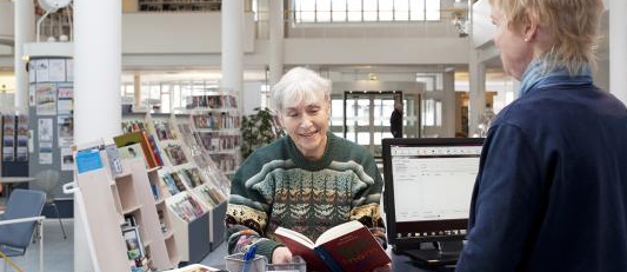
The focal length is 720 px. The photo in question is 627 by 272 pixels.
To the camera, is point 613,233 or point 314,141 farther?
point 314,141

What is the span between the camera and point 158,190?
6.70 metres

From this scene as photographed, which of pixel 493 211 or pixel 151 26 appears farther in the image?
pixel 151 26

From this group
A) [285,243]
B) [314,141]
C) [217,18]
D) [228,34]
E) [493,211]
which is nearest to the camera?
[493,211]

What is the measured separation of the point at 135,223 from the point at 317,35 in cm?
1743

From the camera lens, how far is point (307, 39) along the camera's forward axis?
21.5 m

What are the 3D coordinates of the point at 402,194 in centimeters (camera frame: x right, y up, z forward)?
(32, -21, 256)

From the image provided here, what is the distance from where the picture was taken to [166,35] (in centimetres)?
2034

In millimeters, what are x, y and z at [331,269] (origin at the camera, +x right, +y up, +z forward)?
(54, -404, 2178)

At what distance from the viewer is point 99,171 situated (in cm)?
500

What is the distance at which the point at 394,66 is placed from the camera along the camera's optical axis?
2244 cm

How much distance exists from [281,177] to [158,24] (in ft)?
60.8

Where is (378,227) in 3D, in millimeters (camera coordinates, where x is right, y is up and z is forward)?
(241, -342, 2666)

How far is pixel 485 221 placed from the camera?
1.34 meters

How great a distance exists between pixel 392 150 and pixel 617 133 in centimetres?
122

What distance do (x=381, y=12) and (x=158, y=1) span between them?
8.33 m

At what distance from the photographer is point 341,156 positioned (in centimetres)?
270

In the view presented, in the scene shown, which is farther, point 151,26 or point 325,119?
point 151,26

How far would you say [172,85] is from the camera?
2654cm

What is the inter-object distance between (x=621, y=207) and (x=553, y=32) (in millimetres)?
367

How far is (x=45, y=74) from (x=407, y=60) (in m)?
13.1

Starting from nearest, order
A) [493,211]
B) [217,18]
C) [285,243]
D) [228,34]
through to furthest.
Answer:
[493,211], [285,243], [228,34], [217,18]

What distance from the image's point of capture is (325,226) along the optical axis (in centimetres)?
267
